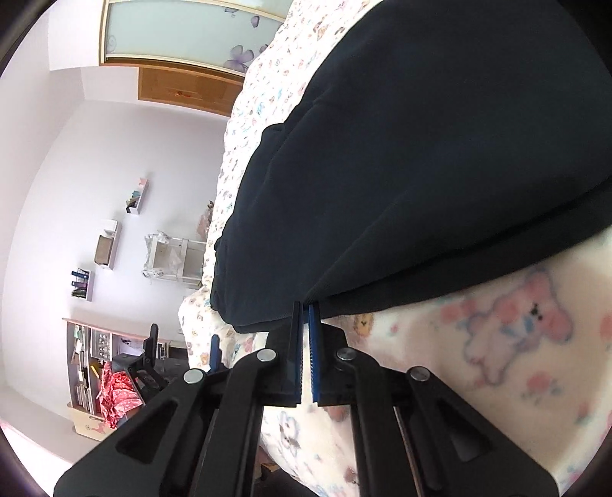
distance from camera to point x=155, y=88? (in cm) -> Looks like 219.6 centimetres.
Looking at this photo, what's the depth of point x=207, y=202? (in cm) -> Roughly 256.4 centimetres.
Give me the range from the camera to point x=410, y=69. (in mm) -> Around 93 millimetres.
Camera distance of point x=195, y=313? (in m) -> The depth is 0.574 metres.
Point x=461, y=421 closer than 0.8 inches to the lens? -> No
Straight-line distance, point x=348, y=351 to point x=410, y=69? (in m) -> Somewhere around 0.143 metres.
